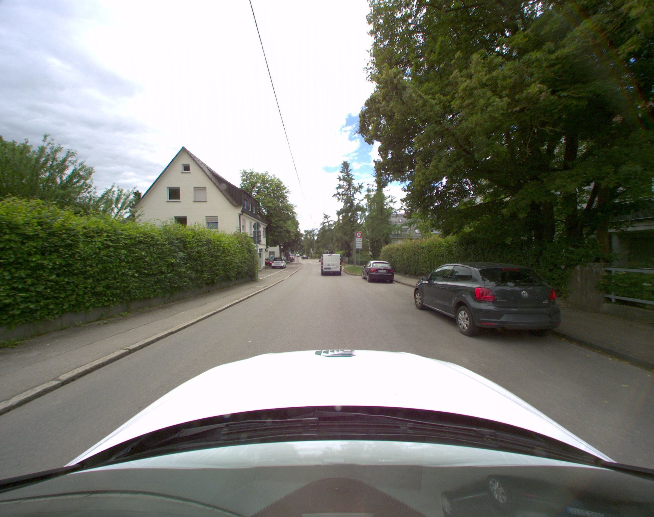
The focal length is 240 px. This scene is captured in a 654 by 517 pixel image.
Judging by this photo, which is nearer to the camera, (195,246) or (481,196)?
(195,246)

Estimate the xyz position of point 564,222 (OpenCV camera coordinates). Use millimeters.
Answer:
(6729, -984, 7067)

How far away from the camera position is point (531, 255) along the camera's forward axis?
743 cm

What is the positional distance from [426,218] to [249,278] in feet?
38.2

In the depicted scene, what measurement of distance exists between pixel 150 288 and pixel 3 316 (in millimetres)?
3238

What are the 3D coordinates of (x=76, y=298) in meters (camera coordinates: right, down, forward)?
(-5.52, 0.89, 5.29)

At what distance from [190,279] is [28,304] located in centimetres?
500

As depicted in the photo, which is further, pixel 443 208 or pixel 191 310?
pixel 443 208

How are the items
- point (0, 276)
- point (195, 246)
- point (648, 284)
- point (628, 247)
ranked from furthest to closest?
point (628, 247) > point (195, 246) > point (648, 284) > point (0, 276)

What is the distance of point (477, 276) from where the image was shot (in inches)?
187

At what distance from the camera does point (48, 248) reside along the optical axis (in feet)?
15.6

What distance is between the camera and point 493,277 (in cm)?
459

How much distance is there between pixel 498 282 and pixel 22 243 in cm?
859

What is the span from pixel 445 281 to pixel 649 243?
1350 cm

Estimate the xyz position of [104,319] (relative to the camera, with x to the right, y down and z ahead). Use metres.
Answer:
(-5.51, 1.49, 5.93)

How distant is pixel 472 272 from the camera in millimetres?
4978

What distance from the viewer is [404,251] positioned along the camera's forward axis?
19.4 metres

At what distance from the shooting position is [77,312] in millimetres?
5375

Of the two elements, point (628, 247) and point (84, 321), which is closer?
point (84, 321)

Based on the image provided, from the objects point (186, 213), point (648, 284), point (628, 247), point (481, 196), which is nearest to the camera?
point (648, 284)

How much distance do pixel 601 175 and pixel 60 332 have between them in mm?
11157

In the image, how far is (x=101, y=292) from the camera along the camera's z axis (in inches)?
231

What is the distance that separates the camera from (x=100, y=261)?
5748 mm
